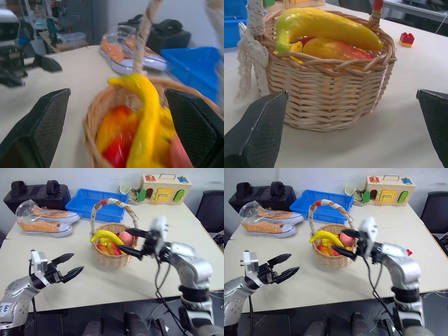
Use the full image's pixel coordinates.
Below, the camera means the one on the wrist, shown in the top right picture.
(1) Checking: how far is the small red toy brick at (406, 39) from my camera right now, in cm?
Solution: 55.9
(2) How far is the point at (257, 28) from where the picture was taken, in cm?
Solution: 18.4
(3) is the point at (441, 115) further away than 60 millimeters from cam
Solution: Yep
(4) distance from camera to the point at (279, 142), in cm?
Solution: 8.4
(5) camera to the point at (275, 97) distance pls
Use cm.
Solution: 8.6
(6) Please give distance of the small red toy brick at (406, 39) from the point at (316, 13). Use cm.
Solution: 39.6
